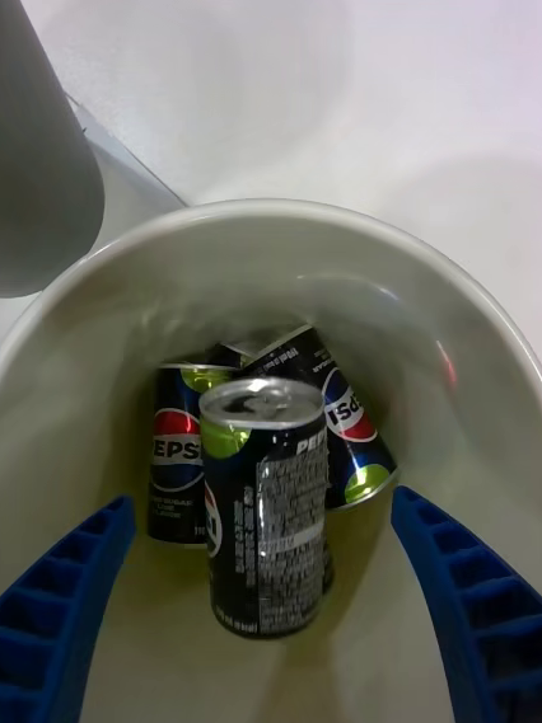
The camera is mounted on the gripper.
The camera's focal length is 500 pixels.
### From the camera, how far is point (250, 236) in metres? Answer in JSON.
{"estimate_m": 0.184}

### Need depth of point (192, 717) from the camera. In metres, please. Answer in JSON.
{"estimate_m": 0.202}

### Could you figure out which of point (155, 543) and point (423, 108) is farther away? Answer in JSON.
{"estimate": "point (423, 108)"}

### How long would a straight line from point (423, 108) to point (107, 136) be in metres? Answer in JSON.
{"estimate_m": 0.256}

